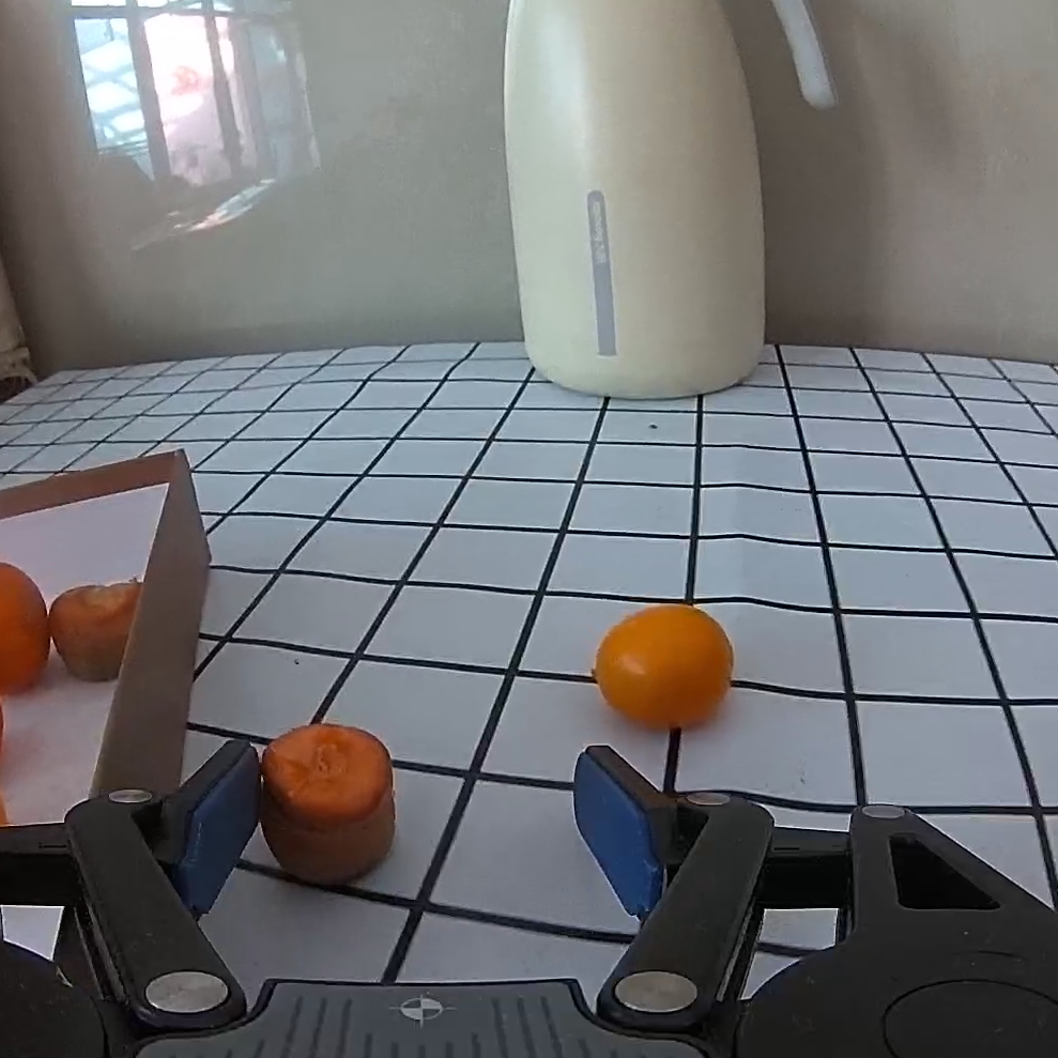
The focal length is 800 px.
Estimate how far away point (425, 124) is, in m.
0.47
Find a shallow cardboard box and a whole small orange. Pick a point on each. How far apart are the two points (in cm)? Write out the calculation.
Shallow cardboard box: at (152, 653), depth ≈ 19.2 cm
Whole small orange: at (664, 663), depth ≈ 18.0 cm
Difference in the image plane ≈ 12.4 cm
Depth difference = 19.2 - 18.0 = 1.2 cm
Distance = √(difference in the image plane² + depth difference²) = √(12.4² + 1.2²) = 12.5 cm
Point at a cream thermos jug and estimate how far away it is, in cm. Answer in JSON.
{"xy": [637, 151], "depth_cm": 31.7}
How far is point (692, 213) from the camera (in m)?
0.33
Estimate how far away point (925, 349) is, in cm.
42.6
